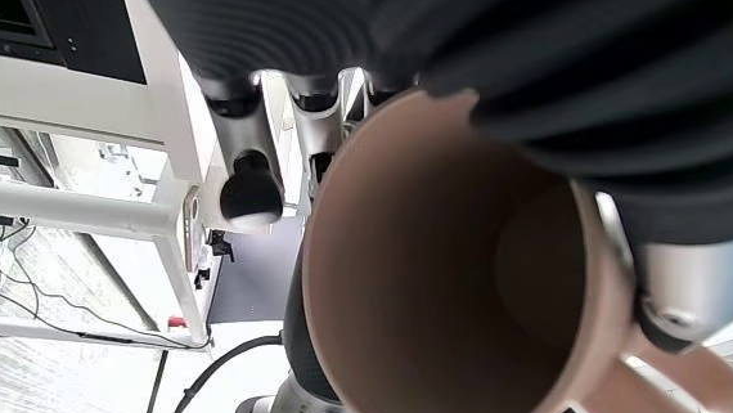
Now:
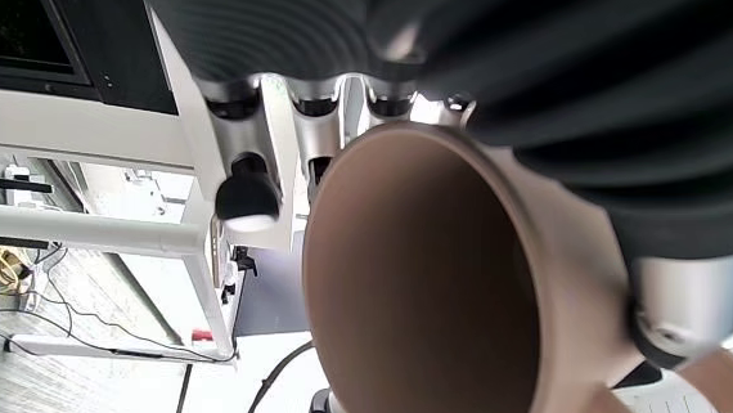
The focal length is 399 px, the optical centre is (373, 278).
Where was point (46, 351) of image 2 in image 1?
[12, 333]
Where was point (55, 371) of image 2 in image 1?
[21, 354]
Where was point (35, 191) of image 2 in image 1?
[1, 164]
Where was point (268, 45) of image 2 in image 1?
on the gripper
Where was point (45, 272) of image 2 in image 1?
[11, 250]
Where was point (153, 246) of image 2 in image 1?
[122, 225]
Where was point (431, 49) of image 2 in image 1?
on the gripper
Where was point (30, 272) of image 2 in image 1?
out of view
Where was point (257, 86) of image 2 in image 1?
on the gripper
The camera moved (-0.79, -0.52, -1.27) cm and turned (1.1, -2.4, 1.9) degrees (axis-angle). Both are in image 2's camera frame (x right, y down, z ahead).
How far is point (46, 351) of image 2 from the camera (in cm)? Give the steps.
In image 1: (12, 333)
Lens distortion: small
Corrected for the turn = (12, 333) rotated by (-1.1, 2.4, -1.9) degrees = (42, 350)
Shift in x = 42 - 46 = -4 px, too small to triangulate
Estimated depth ≈ 140.3 cm
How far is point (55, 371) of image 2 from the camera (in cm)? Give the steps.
In image 1: (21, 354)
Lens distortion: small
Corrected for the turn = (21, 354) rotated by (-1.1, 2.4, -1.9) degrees = (51, 370)
Shift in x = 51 - 55 = -4 px, too small to triangulate
Estimated depth ≈ 150.0 cm
